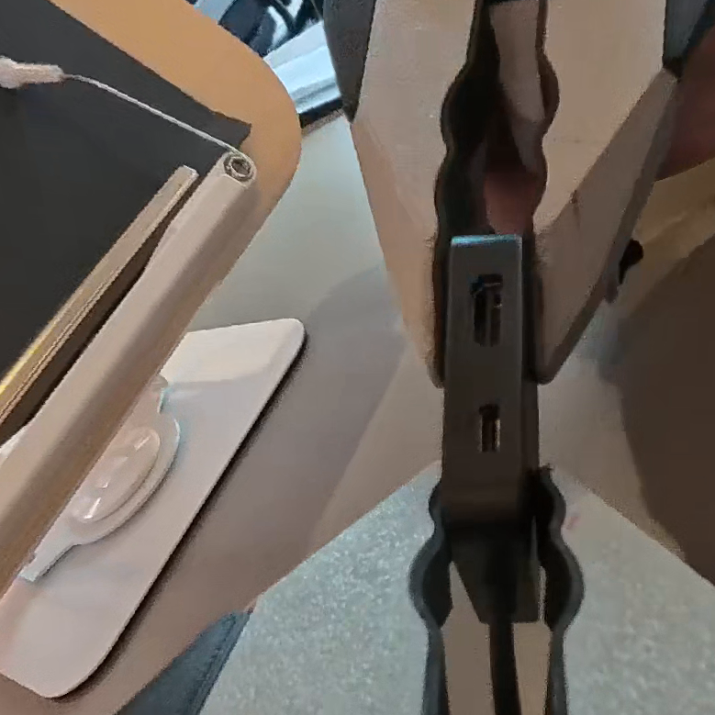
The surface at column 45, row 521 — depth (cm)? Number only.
28.1
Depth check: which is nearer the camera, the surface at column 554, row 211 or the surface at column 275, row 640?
surface at column 275, row 640
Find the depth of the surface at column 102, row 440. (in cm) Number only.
29.9
